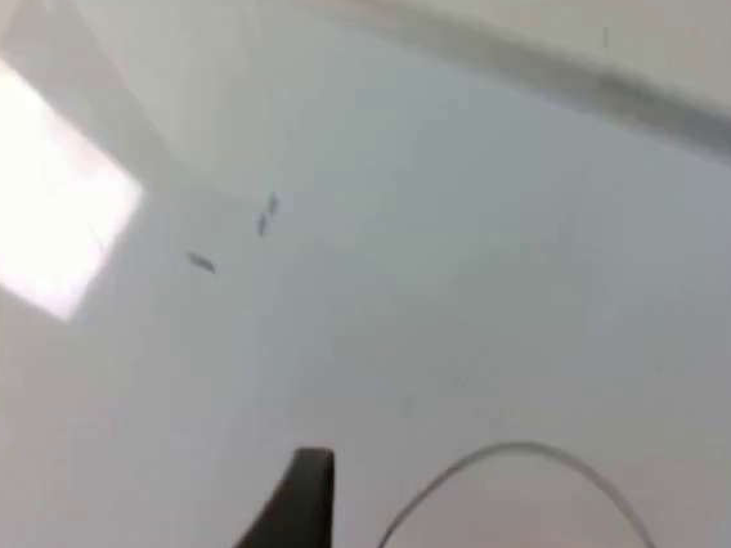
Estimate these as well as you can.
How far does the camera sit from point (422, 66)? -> It's 0.33 m away.
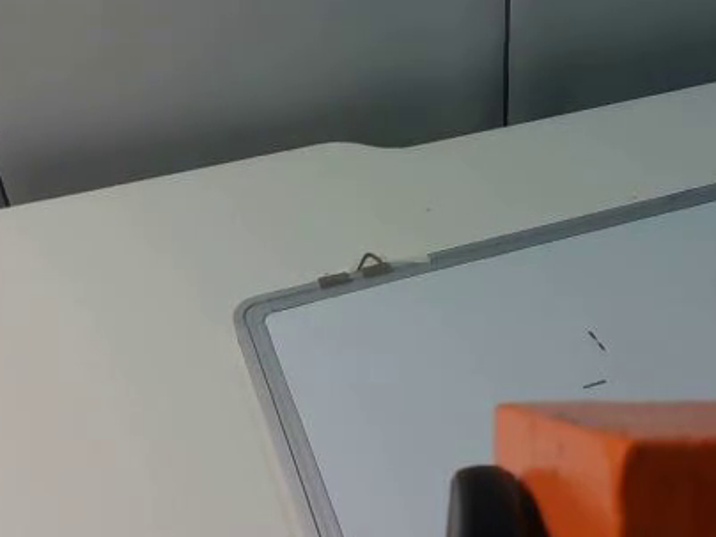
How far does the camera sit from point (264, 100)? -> It's 0.83 m away.
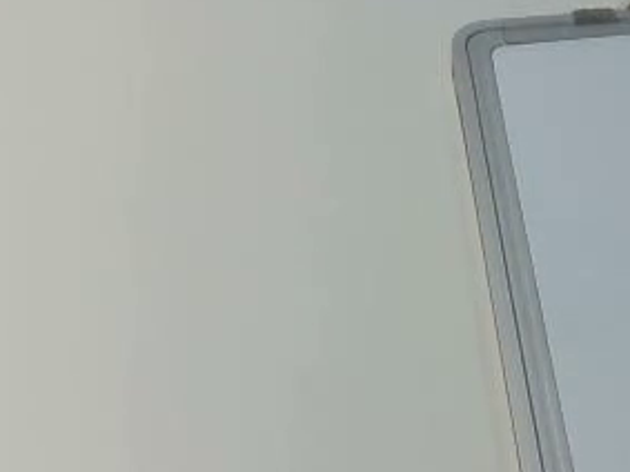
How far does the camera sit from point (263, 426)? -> It's 0.48 m away.
